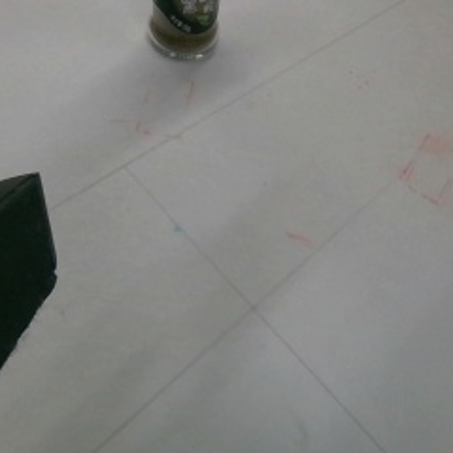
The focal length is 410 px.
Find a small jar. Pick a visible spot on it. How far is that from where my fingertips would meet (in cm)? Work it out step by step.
Where the fingertips would meet: at (250, 208), depth ≈ 10.8 cm
Small jar: at (184, 23), depth ≈ 22.3 cm
Forward = object depth - fingertip depth = 22.3 - 10.8 = 11.5 cm
Right of the fingertips ≈ -3.1 cm
Down from the fingertips ≈ -10.6 cm
Total distance = √(forward² + right² + down²) = √(11.5² + (-3.1)² + (-10.6)²) = 15.9 cm
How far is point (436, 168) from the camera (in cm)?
22.9
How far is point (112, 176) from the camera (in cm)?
19.6
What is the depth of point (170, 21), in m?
0.222
